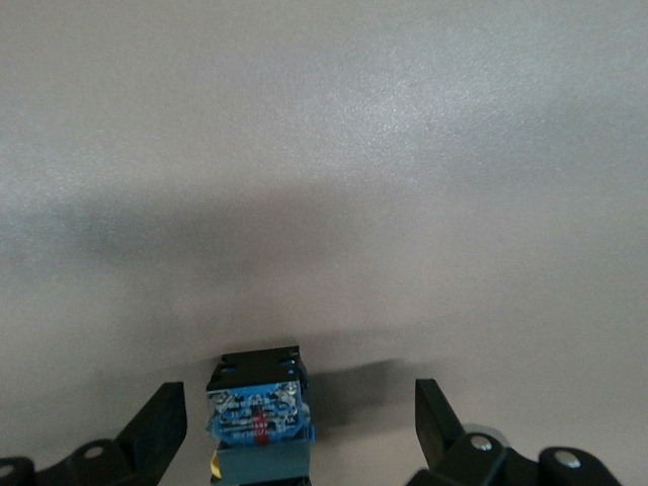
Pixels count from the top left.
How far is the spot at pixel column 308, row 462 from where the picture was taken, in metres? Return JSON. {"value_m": 0.137}
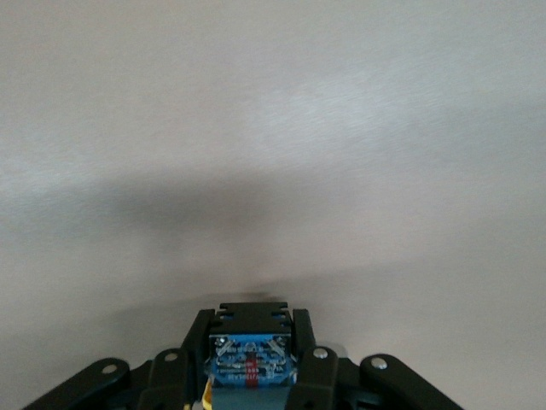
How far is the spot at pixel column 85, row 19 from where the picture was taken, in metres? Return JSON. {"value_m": 0.152}
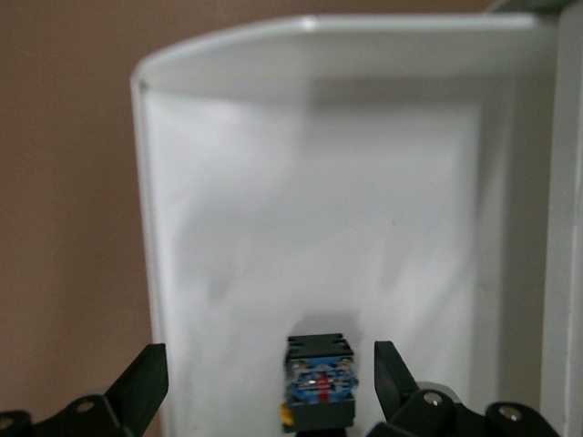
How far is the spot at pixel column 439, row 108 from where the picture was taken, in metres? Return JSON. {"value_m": 0.201}
